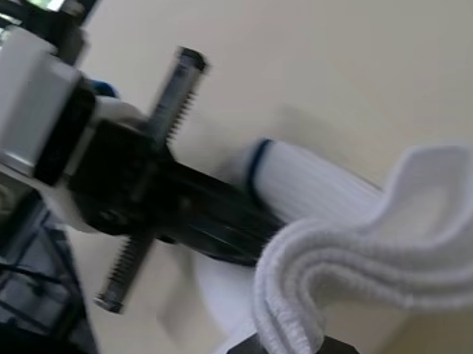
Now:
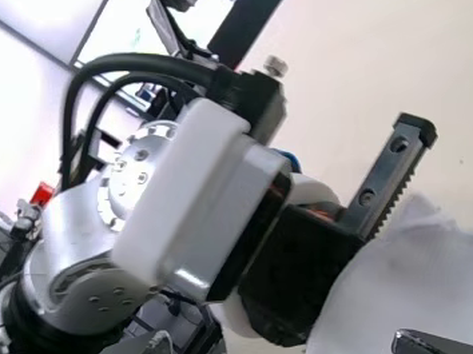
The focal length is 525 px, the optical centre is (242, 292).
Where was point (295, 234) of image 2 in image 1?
[108, 129]
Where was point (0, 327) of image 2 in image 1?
out of view
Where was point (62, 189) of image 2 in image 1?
out of view
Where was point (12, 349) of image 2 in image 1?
out of view
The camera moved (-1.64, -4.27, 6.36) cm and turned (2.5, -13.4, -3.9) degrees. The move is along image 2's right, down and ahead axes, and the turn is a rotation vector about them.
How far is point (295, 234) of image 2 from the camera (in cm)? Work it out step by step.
In image 1: (108, 129)
Lens distortion: small
Corrected for the turn = (108, 129) rotated by (-2.5, 13.4, 3.9) degrees = (244, 154)
Disparity in y = 154 - 234 = -80 px
Pixels from centre = 154 - 292 = -138 px
Depth = (focal length * move down - pixels from centre * move ahead) / disparity = (525 * (-4.27) - (-138) * 6.36) / (-80) = (-2241.75 - (-877.68)) / (-80) = -1364.07 / (-80) = 17.1 cm
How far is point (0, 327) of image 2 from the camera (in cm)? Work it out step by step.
In image 1: out of view, so can't triangulate
Depth ~ 29.0 cm
